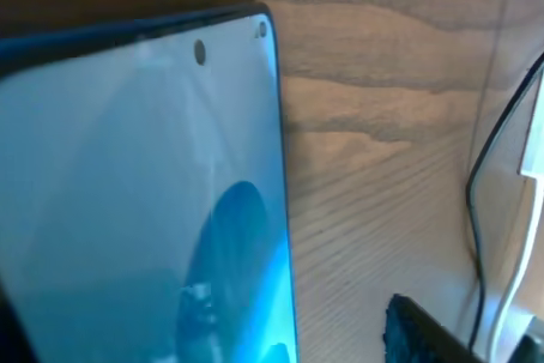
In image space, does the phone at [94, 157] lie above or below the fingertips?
Above.
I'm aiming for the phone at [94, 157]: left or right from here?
Left.
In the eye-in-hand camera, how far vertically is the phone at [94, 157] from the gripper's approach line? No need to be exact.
Up: 5 cm.
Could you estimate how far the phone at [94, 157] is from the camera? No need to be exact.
6 cm.
